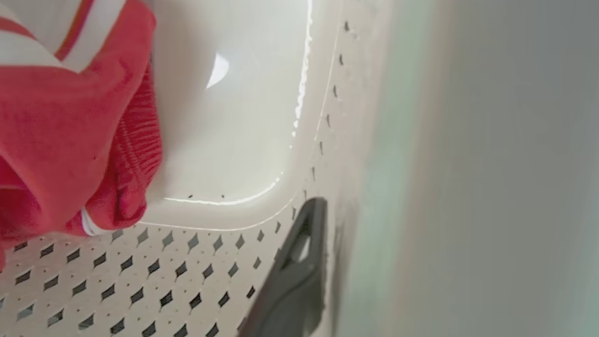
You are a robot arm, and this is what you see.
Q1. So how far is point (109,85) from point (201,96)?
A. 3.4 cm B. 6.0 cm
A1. B

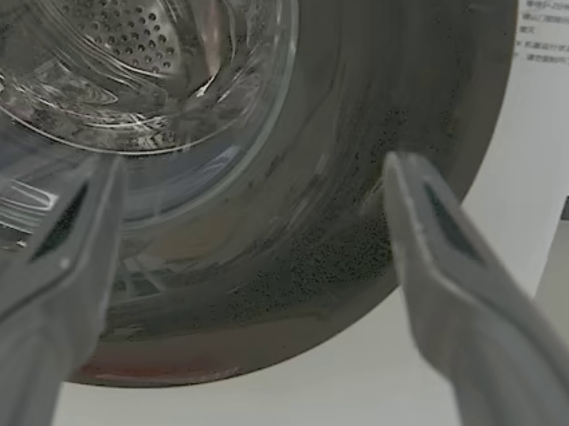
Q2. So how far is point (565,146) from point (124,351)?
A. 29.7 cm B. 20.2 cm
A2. A

